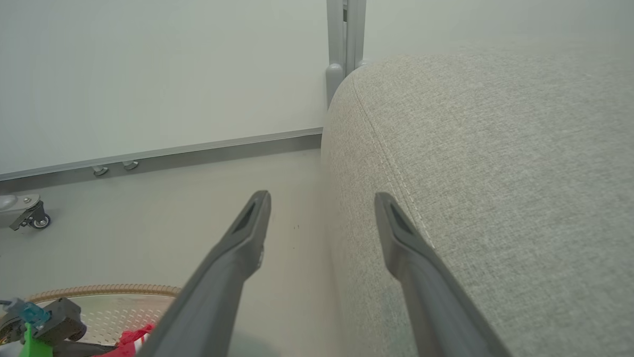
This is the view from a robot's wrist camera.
[request] whether the pale wall at (132, 66) is farther from the viewer than the spot at pixel (120, 147)
[reply] No.
[request] Where along the depth axis is the spot at pixel (73, 277), counting from the camera, in centimetres?
[reply] 50.1
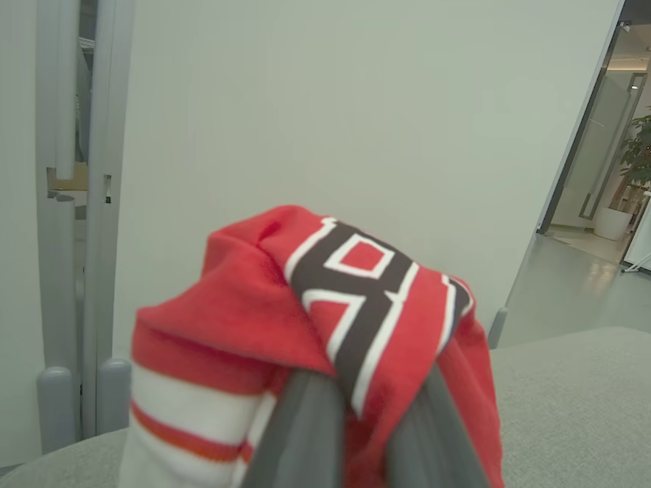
[request] whether the spot at pixel (102, 367) is farther from the viewer than the jersey at (353, 289)
[reply] Yes.
[request] Where along the depth axis is the seat at (618, 406), counting from the camera, in centimetres?
[reply] 41.7
